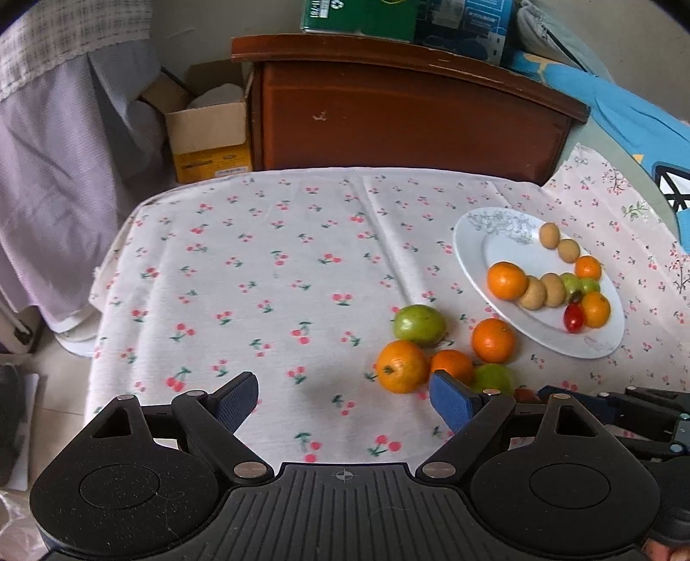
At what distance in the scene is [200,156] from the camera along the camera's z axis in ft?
1.424

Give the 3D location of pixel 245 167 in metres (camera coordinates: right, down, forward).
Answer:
(-0.161, -0.210, 0.469)

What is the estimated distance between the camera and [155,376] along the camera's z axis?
0.173 meters

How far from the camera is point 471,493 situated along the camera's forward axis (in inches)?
1.96

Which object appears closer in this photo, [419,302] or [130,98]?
[419,302]

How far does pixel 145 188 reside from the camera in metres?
0.413

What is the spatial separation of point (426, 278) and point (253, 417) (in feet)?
0.556

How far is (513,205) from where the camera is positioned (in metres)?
0.371

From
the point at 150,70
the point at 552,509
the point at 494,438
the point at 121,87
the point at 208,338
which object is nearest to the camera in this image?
the point at 552,509

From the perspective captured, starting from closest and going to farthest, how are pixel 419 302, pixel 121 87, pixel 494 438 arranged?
pixel 494 438 < pixel 419 302 < pixel 121 87

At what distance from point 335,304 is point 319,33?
26.8 cm

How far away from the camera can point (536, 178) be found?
1.390ft

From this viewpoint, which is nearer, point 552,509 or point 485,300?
point 552,509

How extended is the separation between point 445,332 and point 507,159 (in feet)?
1.096

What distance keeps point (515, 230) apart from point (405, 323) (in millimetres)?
213

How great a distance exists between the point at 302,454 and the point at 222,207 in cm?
24.9

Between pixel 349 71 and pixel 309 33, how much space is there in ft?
0.201

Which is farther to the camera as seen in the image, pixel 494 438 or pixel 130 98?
pixel 130 98

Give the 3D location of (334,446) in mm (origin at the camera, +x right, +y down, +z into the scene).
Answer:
(-6, 80, 162)

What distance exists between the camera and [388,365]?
0.178m

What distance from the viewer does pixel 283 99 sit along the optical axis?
0.292 meters

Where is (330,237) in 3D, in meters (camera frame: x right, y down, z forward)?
(-0.014, -0.055, 0.284)

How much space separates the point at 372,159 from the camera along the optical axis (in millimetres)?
369
